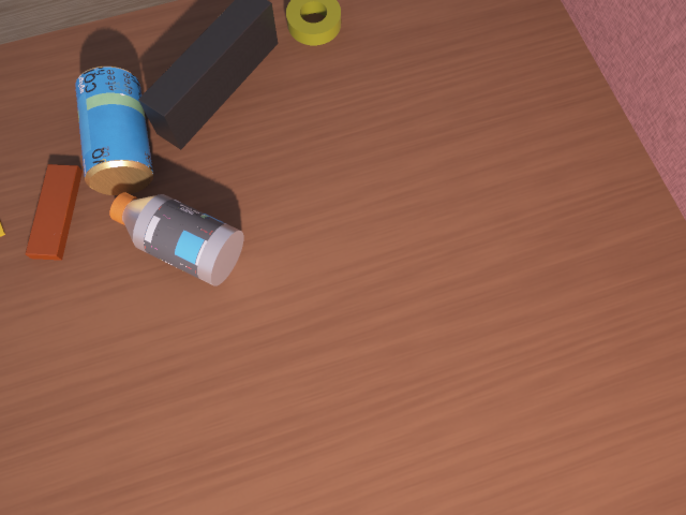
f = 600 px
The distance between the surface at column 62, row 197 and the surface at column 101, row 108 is 10.3 centimeters.
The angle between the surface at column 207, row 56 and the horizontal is 0°.
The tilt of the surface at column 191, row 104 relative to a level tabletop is 90°.
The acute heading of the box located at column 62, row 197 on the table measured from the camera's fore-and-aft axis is 4°.
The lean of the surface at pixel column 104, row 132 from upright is 90°.
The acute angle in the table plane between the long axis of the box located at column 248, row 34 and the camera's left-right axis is 55°.
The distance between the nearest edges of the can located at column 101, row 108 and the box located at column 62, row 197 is 1.8 centimeters.
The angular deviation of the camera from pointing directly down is 20°.
